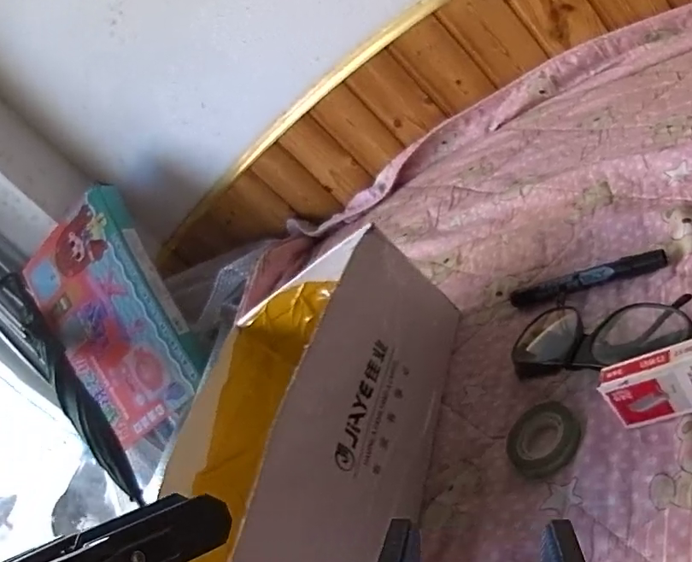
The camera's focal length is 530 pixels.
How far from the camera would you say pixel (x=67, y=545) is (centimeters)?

17.4

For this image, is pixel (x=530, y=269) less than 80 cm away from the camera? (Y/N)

Y.

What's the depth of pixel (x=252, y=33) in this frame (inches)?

31.0

